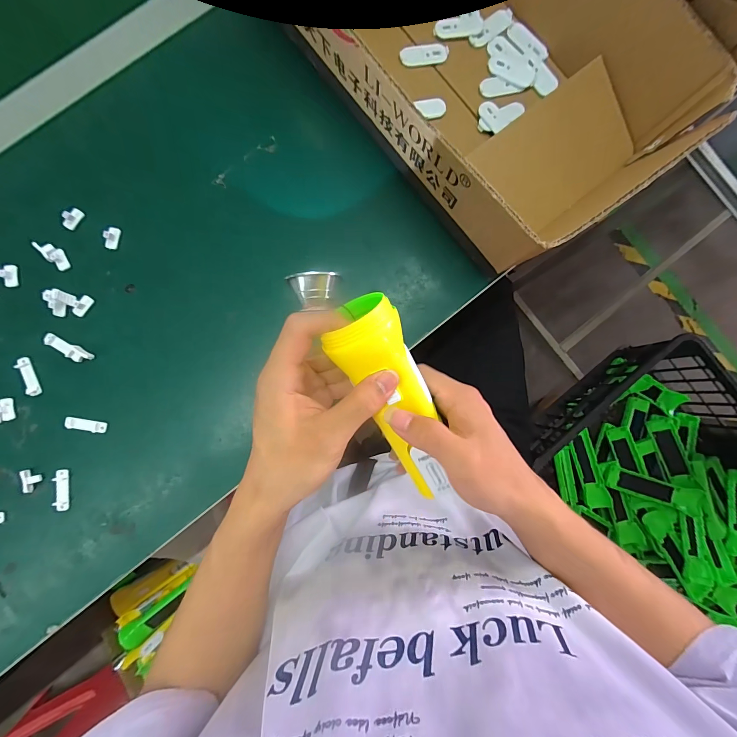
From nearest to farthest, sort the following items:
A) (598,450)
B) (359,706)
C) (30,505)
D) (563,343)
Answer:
(359,706) → (30,505) → (598,450) → (563,343)

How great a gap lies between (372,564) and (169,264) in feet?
1.09

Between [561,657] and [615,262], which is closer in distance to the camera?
[561,657]

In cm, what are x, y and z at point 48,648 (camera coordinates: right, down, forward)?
(-111.4, 97.6, 117.4)

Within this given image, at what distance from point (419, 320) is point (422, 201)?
0.396 feet

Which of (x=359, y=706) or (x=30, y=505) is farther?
(x=30, y=505)

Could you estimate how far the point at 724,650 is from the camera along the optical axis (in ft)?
0.77

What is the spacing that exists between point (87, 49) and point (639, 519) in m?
1.09

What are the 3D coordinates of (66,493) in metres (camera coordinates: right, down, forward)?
(-0.283, 0.117, 0.316)

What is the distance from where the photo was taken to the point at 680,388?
69.4 cm

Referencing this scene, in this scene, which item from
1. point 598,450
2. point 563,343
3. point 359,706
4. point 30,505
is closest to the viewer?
point 359,706

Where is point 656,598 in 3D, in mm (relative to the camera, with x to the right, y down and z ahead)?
(212, 170, 248)

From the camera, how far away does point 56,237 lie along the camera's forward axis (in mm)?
328

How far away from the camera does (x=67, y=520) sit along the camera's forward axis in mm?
315

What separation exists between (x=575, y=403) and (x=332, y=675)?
0.67 meters

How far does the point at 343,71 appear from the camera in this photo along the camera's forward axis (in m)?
0.29

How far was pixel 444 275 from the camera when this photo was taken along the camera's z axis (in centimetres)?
34.3

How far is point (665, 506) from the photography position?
0.66m

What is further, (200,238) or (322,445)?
(200,238)

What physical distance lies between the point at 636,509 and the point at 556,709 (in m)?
0.68

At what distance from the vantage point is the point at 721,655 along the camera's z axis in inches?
9.14

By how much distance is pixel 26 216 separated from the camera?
32.6 centimetres

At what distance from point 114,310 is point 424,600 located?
0.37 metres
